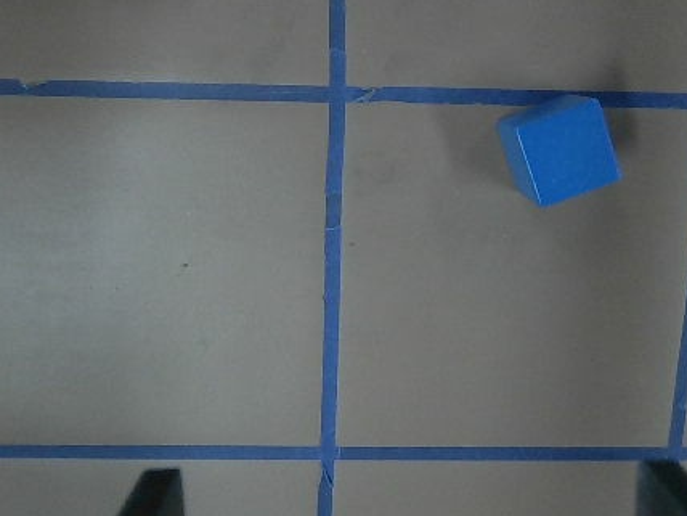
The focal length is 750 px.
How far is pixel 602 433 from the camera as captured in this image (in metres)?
0.51

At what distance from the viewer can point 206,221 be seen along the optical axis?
0.47 m

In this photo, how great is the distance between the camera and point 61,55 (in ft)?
1.45

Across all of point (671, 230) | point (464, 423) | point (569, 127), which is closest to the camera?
point (569, 127)

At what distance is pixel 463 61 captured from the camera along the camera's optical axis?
449mm

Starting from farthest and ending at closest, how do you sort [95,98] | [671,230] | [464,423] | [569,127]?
[464,423], [671,230], [95,98], [569,127]

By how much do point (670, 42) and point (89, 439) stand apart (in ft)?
1.48

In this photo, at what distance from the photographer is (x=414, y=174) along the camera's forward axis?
0.47 metres

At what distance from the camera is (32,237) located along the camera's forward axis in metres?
0.47

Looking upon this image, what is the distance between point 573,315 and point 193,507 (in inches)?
11.28

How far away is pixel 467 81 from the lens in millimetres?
452

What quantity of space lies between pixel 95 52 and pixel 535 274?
0.31 meters

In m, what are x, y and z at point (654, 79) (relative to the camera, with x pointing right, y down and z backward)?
(0.192, -0.110, -0.454)

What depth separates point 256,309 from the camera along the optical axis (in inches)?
19.12

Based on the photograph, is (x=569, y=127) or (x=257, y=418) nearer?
(x=569, y=127)

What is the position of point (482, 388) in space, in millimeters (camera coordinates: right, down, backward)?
(93, 86, -503)

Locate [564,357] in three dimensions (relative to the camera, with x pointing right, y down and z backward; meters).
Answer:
(0.146, 0.066, -0.499)

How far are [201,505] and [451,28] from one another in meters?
0.35

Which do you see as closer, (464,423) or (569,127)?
(569,127)

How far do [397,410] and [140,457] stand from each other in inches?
6.87

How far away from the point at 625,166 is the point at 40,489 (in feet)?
1.44

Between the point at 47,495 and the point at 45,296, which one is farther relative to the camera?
the point at 47,495

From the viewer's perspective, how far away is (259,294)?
0.48 metres
